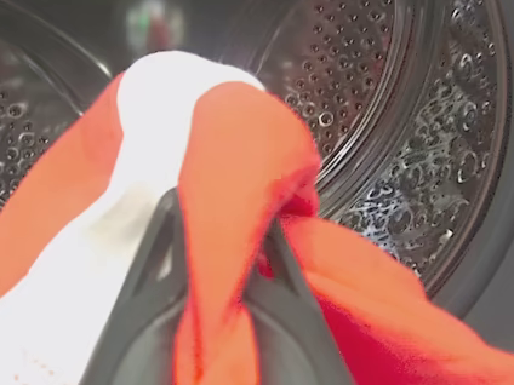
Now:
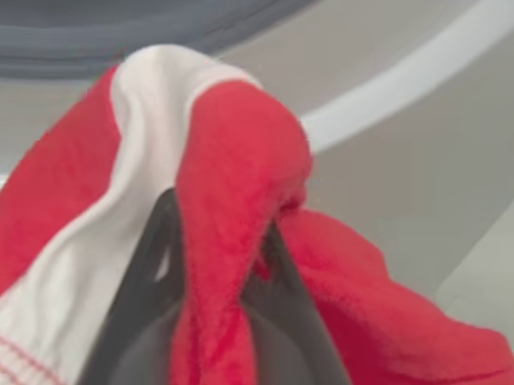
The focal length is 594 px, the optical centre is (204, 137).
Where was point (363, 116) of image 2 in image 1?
out of view
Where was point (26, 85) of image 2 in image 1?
out of view
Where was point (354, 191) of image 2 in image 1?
out of view
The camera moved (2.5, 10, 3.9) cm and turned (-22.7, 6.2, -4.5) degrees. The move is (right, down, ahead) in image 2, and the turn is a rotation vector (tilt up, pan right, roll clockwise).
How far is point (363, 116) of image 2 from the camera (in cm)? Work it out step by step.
Same point in image 1: out of view, so can't triangulate
Depth: about 29.2 cm
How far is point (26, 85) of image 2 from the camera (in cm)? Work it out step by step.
Same point in image 1: out of view, so can't triangulate
Depth: about 27.2 cm
